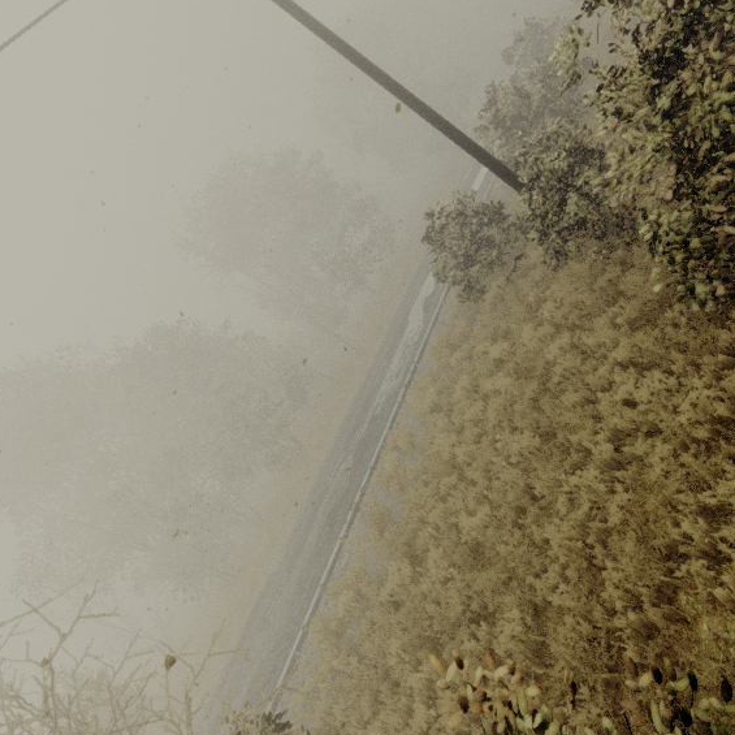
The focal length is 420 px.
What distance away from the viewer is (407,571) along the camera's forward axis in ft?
28.1

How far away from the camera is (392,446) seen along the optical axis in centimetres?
1335

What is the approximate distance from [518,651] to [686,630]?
1.95m

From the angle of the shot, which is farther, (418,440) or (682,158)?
(418,440)

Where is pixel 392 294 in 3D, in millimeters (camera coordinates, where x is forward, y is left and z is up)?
(29384, -1729, 5206)

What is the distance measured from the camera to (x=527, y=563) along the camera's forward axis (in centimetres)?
640

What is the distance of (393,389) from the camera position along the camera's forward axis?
54.4ft

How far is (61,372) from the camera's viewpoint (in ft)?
74.4

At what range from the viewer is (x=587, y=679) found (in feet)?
16.3

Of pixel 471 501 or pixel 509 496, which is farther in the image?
pixel 471 501

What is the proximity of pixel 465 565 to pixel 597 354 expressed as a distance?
4.41 metres

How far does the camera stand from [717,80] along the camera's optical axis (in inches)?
173

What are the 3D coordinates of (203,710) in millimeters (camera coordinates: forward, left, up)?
(15942, 6216, -12963)

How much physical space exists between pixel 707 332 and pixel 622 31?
12.4 ft

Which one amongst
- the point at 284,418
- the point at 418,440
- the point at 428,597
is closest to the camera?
the point at 428,597

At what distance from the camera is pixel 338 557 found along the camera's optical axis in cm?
1275

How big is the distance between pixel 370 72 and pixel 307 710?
1422cm

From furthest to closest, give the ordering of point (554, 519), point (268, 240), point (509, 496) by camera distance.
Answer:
point (268, 240)
point (509, 496)
point (554, 519)

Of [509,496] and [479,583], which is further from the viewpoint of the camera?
[509,496]

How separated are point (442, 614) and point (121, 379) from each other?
24.1 meters

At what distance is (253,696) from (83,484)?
19921 mm

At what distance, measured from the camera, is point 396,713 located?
22.5 ft

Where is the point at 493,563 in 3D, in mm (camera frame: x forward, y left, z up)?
(7272, -2146, -3338)
